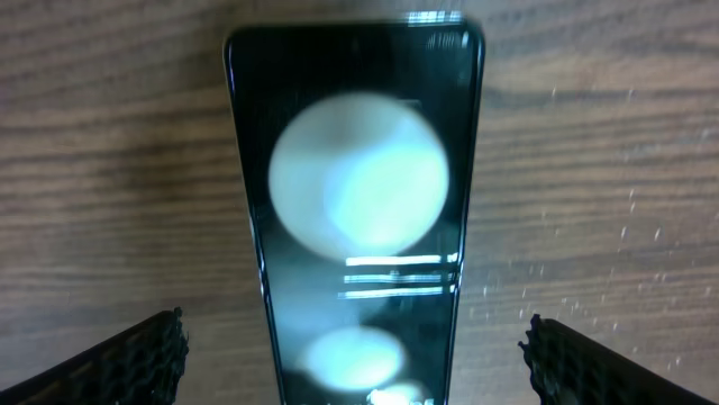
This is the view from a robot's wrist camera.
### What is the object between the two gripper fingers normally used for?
It is normally used for making calls, sending messages and running apps.

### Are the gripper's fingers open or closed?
The gripper's fingers are open, with a wide gap between them.

### how much sideways and how much vertical for the gripper to target the phone near [361, 192]
(in mm) Leave out the unit. Positive means left and up.
(-1, 23)

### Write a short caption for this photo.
Smartphone on a wooden surface

